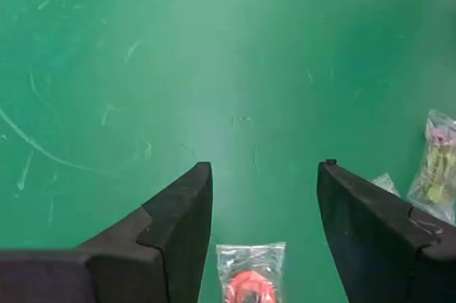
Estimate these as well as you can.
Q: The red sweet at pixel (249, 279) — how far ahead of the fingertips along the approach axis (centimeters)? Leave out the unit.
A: 4.9
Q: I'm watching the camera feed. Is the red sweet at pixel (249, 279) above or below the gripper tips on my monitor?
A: below
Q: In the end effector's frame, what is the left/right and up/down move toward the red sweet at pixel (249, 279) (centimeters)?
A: left: 0.2 / down: 9.1
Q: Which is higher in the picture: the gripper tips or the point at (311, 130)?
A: the point at (311, 130)
